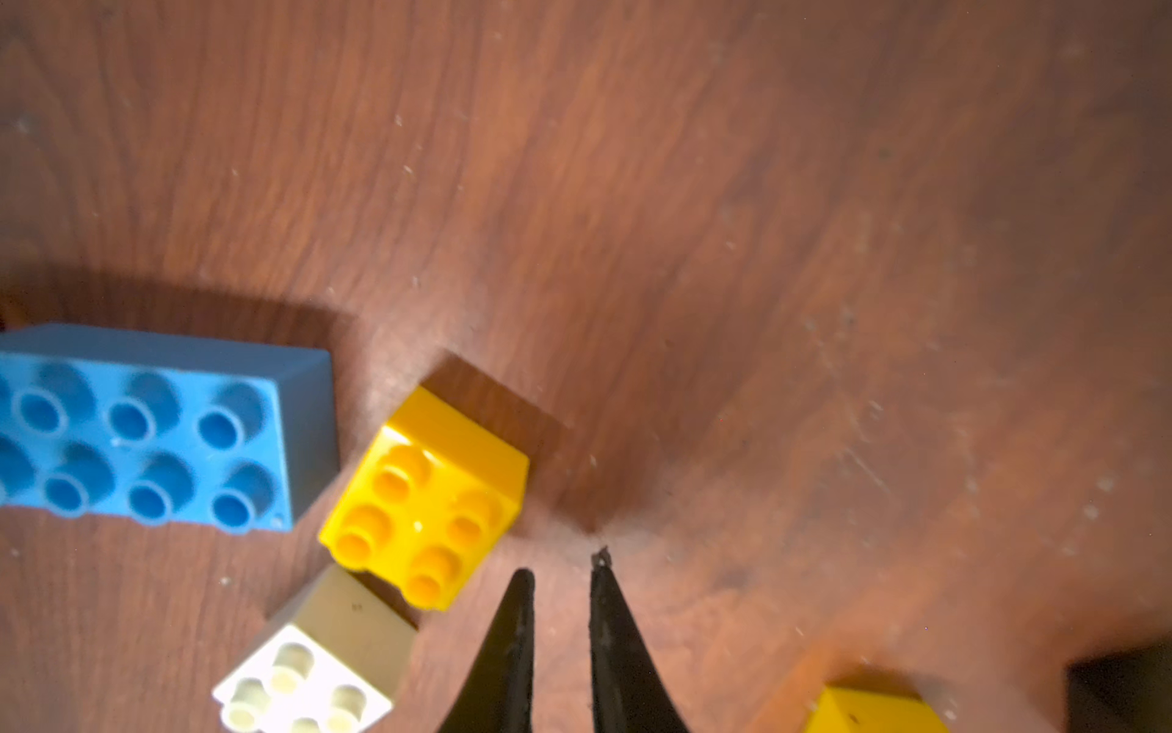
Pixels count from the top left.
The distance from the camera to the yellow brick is 3.1 inches.
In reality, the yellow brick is 1.2 inches wide.
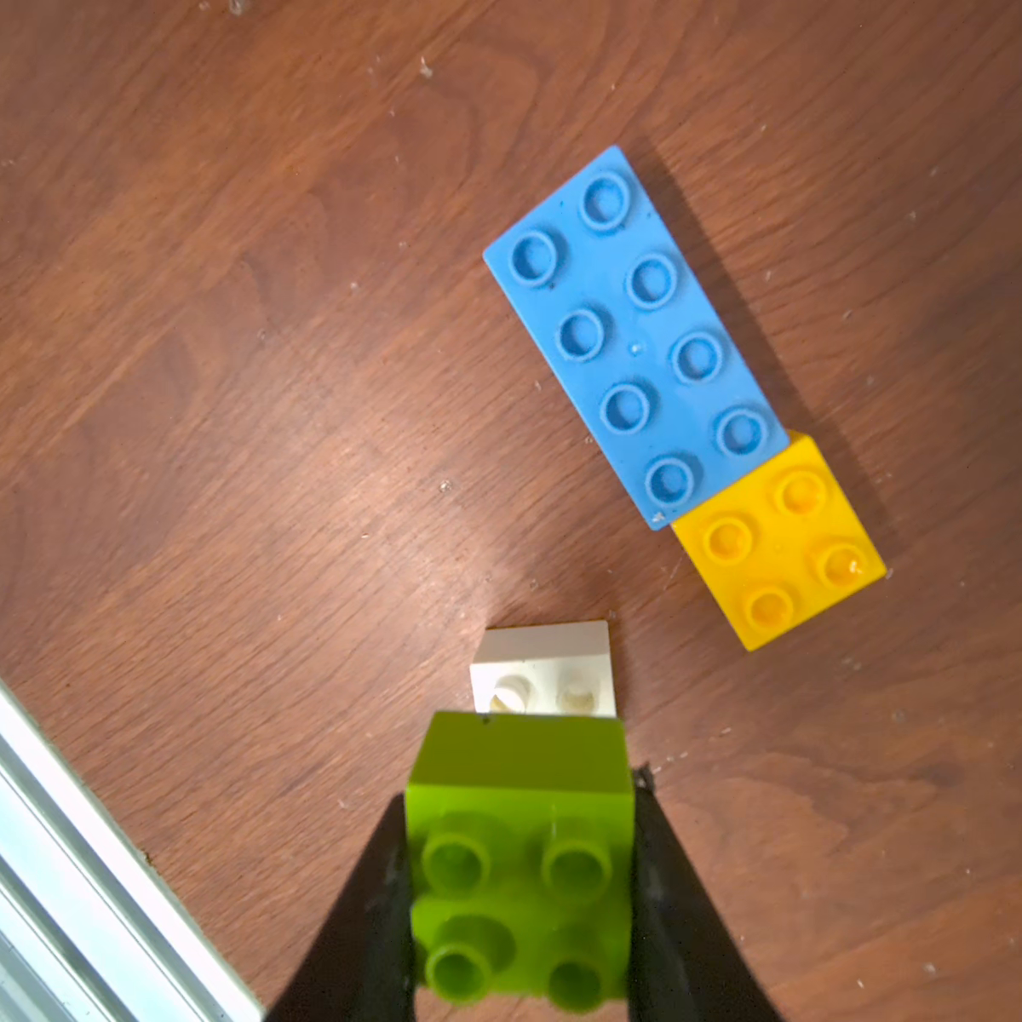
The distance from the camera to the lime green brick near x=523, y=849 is 3.1 inches.
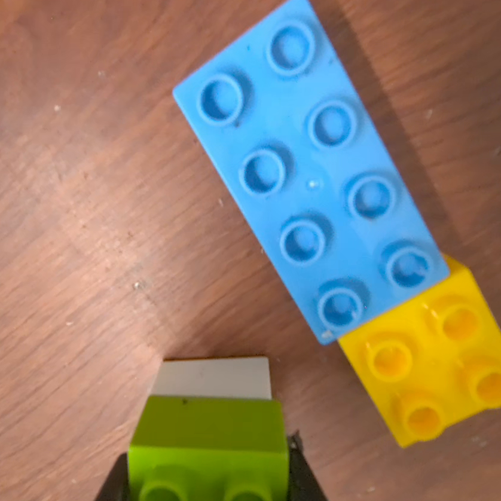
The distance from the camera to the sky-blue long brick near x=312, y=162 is 3.2 inches.
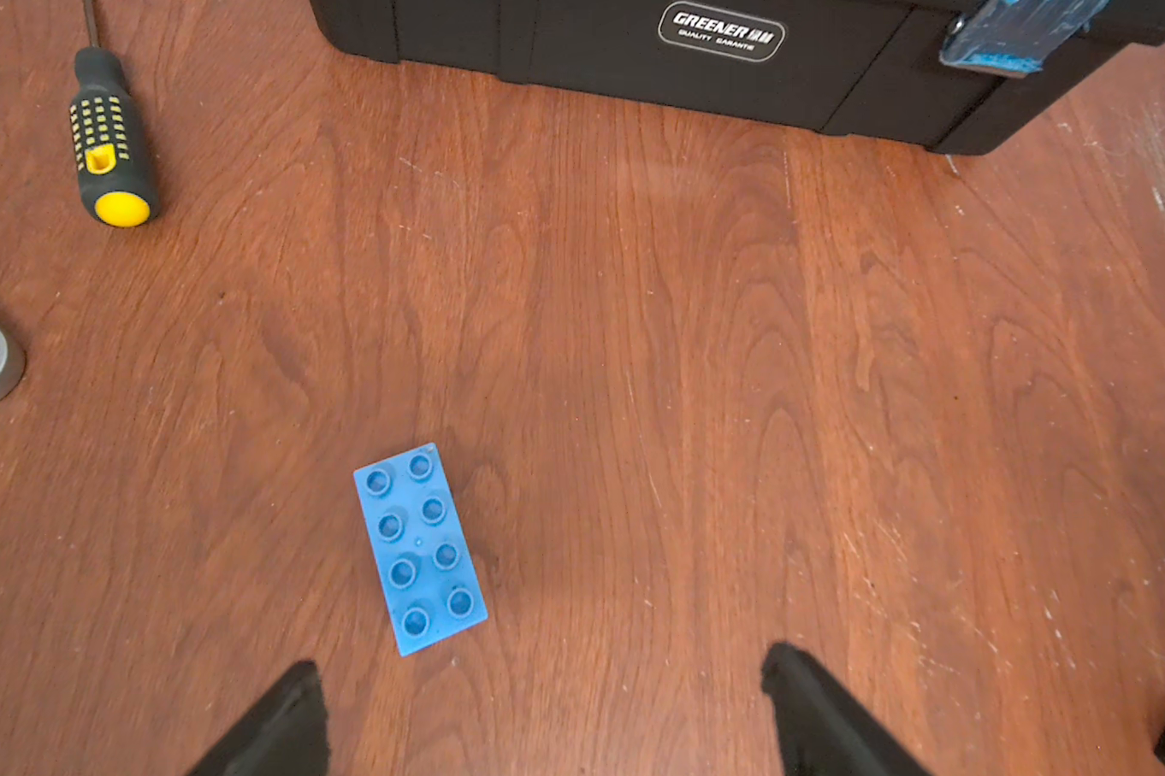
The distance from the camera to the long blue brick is 8.1 inches.
